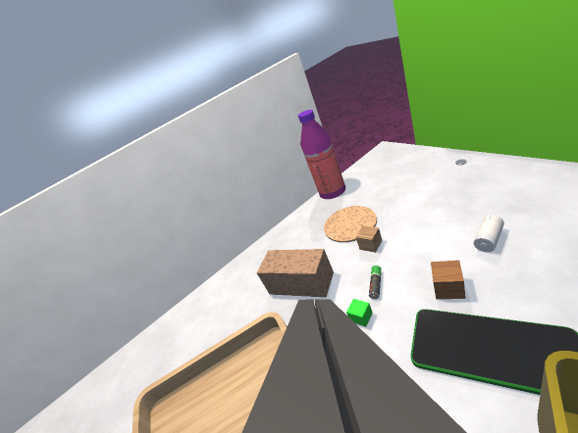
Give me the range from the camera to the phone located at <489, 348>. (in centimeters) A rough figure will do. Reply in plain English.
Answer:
Looks like 33 centimetres.
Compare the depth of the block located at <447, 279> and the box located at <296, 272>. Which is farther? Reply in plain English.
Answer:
That would be the box.
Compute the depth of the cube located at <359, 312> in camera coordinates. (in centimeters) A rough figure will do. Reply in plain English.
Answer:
40 centimetres.
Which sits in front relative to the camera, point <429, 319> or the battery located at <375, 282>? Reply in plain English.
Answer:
point <429, 319>
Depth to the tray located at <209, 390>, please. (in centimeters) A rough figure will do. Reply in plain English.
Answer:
Maybe 42 centimetres.
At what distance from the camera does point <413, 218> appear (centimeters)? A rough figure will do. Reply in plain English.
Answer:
That's 53 centimetres.
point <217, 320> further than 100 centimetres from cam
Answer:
no
